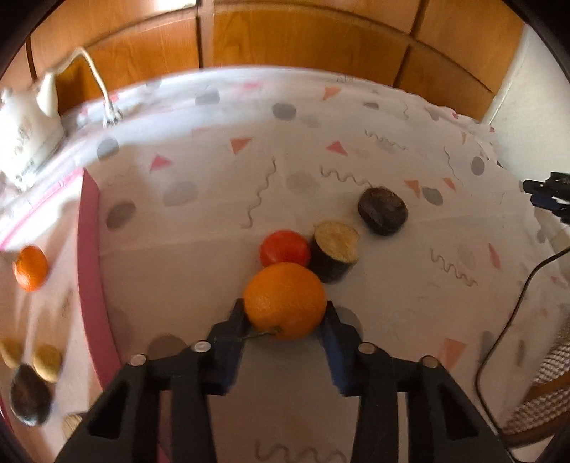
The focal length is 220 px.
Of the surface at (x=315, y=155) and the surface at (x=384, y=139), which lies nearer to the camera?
The surface at (x=315, y=155).
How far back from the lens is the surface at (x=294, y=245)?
Roughly 12.4 cm.
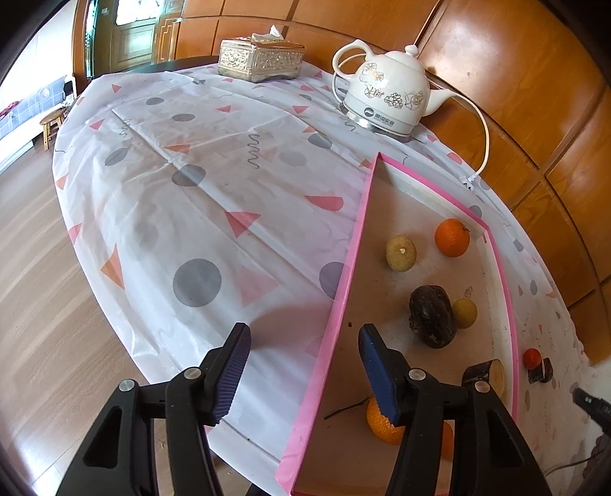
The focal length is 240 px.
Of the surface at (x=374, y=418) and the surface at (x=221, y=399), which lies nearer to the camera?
The surface at (x=221, y=399).
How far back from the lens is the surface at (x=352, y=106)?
Roughly 35.5 cm.
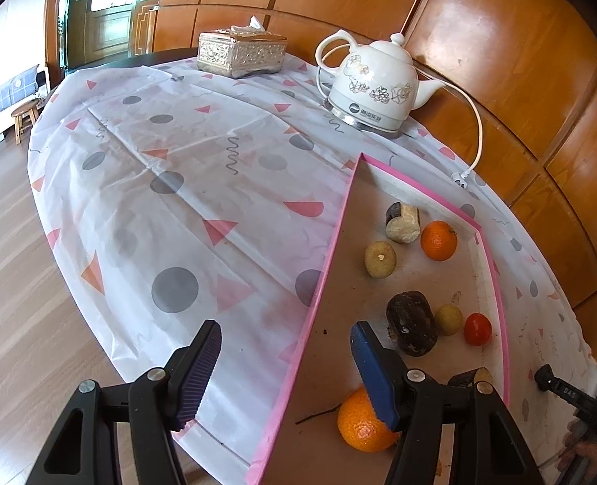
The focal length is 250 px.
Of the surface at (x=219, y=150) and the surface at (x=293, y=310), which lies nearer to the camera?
The surface at (x=293, y=310).
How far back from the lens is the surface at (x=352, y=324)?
Roughly 16.2 cm.
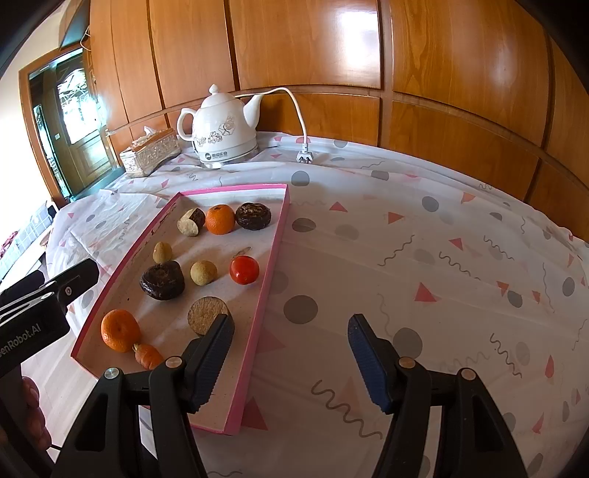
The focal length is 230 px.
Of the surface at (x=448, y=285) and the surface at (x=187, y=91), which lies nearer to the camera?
The surface at (x=448, y=285).
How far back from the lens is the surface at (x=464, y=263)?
Roughly 23.3 cm.
